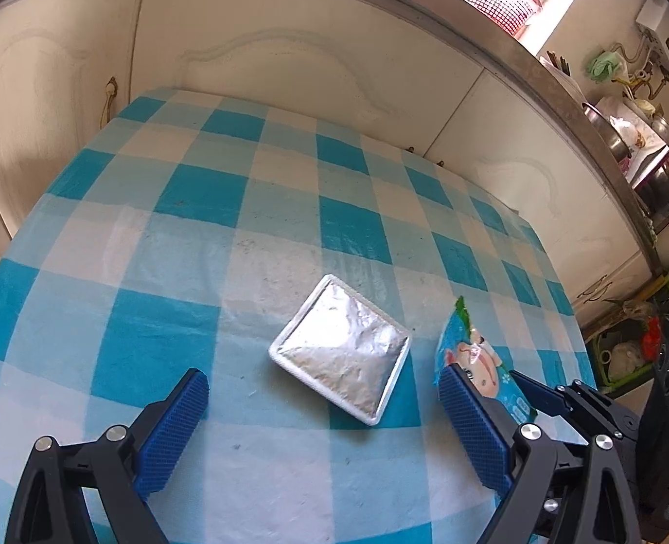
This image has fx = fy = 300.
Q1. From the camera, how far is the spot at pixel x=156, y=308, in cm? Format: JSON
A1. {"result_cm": 12.6}

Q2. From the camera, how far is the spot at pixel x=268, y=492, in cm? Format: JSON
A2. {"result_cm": 9.8}

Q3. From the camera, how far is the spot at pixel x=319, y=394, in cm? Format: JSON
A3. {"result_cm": 13.6}

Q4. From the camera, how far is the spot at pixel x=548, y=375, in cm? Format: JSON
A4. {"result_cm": 22.5}

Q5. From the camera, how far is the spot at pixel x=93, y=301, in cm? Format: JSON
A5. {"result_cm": 11.1}

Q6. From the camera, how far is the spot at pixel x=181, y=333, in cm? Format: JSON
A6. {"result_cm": 12.5}

